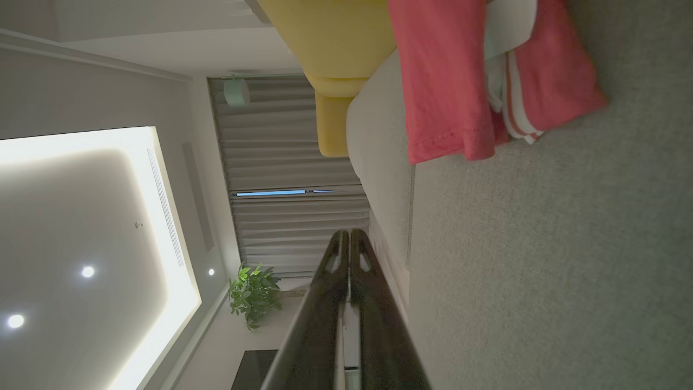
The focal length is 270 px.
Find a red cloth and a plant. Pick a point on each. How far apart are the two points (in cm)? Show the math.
Red cloth: at (439, 25), depth ≈ 14.6 cm
Plant: at (253, 288), depth ≈ 346.4 cm
Offset across the image ≈ 163.8 cm
Depth offset = 346.4 - 14.6 = 331.8 cm
Distance = √(offset across the image² + depth offset²) = √(163.8² + 331.8²) = 370.0 cm
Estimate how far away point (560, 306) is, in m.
0.14
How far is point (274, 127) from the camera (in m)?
3.57
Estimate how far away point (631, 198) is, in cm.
10.2
